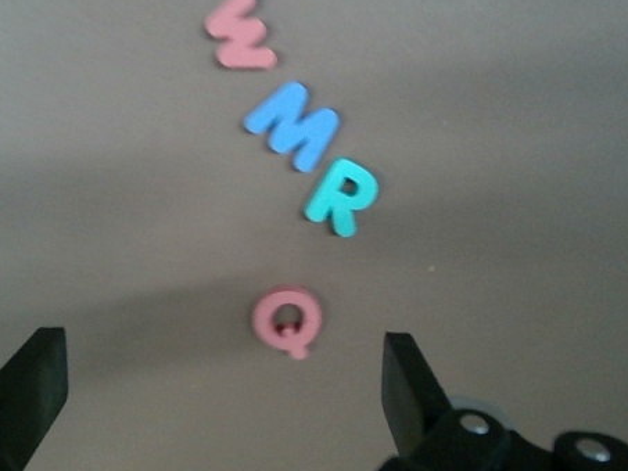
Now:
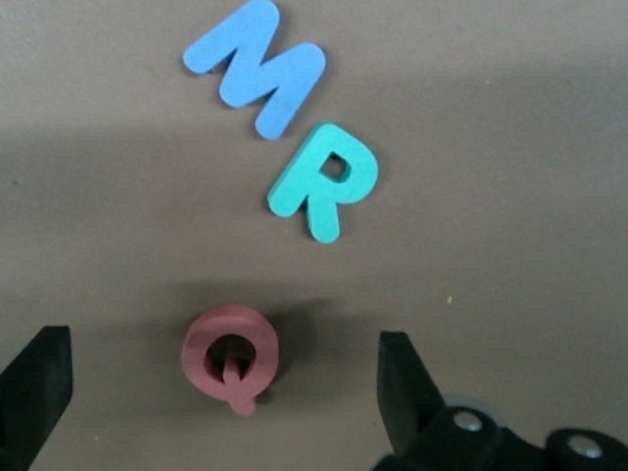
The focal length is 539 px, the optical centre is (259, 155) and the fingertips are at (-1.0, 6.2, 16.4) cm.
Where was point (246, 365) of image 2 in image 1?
[298, 324]
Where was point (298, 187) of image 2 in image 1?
[324, 201]
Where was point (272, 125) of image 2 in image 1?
[305, 162]
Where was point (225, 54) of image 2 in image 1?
[271, 119]
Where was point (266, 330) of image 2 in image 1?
[310, 298]
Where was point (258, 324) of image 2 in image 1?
[305, 295]
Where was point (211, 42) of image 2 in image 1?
[261, 112]
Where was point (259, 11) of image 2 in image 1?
[292, 90]
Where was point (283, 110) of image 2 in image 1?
[312, 152]
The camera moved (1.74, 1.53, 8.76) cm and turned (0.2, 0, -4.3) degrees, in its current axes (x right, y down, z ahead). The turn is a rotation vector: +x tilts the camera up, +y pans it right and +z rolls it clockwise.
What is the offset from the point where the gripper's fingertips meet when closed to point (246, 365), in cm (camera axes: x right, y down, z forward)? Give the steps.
Same point in image 1: (298, 324)
Lens distortion: small
With the camera's turn undone = (298, 324) rotated by (-0.2, 0, 4.3) degrees = (285, 329)
Parallax in x = 285 − 246 = 39 px
Pixels from centre = 285 − 259 = 26 px
Depth = (focal length × move right − pixels from centre × move ahead) ÷ parallax = (539 × 1.74 − 26 × 8.76) ÷ 39 = (937.86 − 227.76) ÷ 39 = 710.1 ÷ 39 = 18.2 cm
Right of the camera = (x − centre x) × depth ÷ focal length = (246 − 259) × 18.2 ÷ 539 = -0.4 cm
Down from the camera = (y − centre y) × depth ÷ focal length = (365 − 155) × 18.2 ÷ 539 = 7.1 cm
Offset = (right, down, depth) − fingertips = (-0.4, 7.1, 18.2) − (-1.0, 6.2, 16.4) = (0.6, 0.9, 1.8) cm
Between the fingers? no
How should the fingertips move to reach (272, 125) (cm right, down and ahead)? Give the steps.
Same point in image 1: (305, 162)
Lens distortion: small
With the camera's turn undone = (305, 162) rotated by (-0.2, 0, 4.3) degrees = (304, 167)
Parallax in y = 167 − 125 = 42 px
Pixels from centre = 167 − 155 = 12 px
Depth = (focal length × move down − pixels from centre × move ahead) ÷ parallax = (539 × 1.53 − 12 × 8.76) ÷ 42 = (824.67 − 105.12) ÷ 42 = 719.55 ÷ 42 = 17.1 cm
Right of the camera = (x − centre x) × depth ÷ focal length = (272 − 259) × 17.1 ÷ 539 = 0.4 cm
Down from the camera = (y − centre y) × depth ÷ focal length = (125 − 155) × 17.1 ÷ 539 = -1.0 cm
Offset = (right, down, depth) − fingertips = (0.4, -1.0, 17.1) − (-1.0, 6.2, 16.4) = (1.4, -7.2, 0.7) cm
Between the fingers? no
